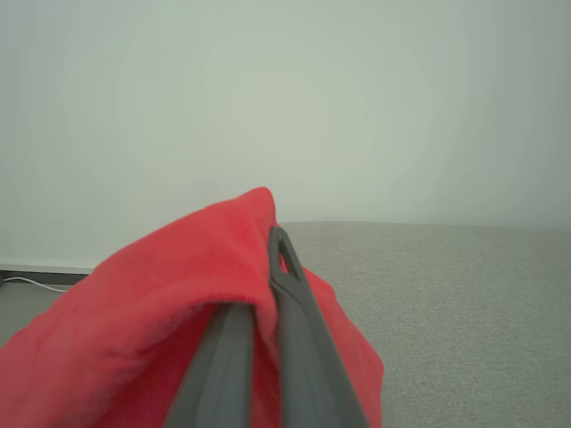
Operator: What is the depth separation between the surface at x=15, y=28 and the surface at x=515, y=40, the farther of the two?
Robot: ~9.4 centimetres
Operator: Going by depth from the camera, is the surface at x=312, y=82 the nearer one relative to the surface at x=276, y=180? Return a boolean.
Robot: True
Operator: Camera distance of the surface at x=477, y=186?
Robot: ~67.8 centimetres
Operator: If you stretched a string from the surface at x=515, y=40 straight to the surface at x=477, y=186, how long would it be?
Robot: ~28.4 centimetres
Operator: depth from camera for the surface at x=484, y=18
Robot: ~50.2 centimetres
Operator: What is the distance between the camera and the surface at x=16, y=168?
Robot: ~54.4 centimetres
